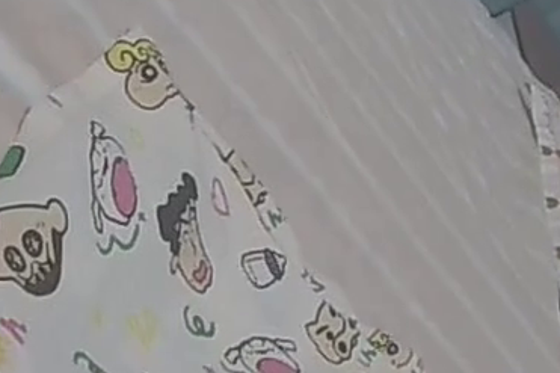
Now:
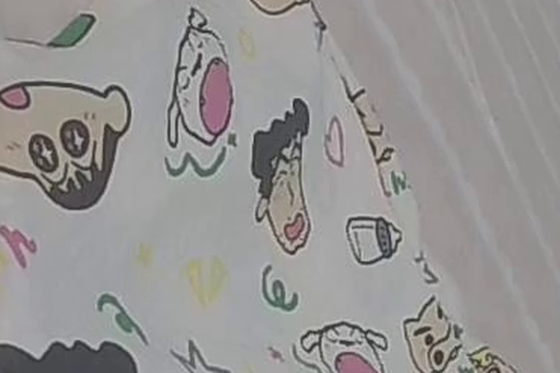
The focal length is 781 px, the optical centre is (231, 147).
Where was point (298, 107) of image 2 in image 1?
[185, 179]
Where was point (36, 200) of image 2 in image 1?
[17, 294]
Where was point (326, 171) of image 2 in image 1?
[217, 222]
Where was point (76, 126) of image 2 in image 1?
[32, 234]
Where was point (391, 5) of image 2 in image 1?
[243, 70]
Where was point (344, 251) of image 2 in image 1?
[244, 281]
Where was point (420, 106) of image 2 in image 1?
[282, 148]
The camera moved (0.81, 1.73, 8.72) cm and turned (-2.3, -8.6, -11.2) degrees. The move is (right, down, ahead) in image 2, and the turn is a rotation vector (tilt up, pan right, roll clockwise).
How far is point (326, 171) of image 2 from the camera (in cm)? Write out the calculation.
Same point in image 1: (217, 222)
Lens distortion: small
With the camera's turn undone = (217, 222) rotated by (2.3, 8.6, 11.2) degrees = (323, 198)
Shift in y = 198 - 171 = 27 px
Pixels from centre = 198 - 147 = 51 px
Depth = (focal length * move down - pixels from centre * move ahead) / shift = (781 * 1.73 - 51 * 8.72) / 27 = (1351.13 - 444.72) / 27 = 906.41 / 27 = 33.6 cm
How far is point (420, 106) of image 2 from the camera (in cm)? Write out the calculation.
Same point in image 1: (282, 148)
Lens distortion: small
With the camera's turn undone = (282, 148) rotated by (2.3, 8.6, 11.2) degrees = (403, 138)
Shift in y = 138 - 106 = 32 px
Pixels from centre = 138 - 147 = -9 px
Depth = (focal length * move down - pixels from centre * move ahead) / shift = (781 * 1.73 - (-9) * 8.72) / 32 = (1351.13 - (-78.48)) / 32 = 1429.61 / 32 = 44.7 cm
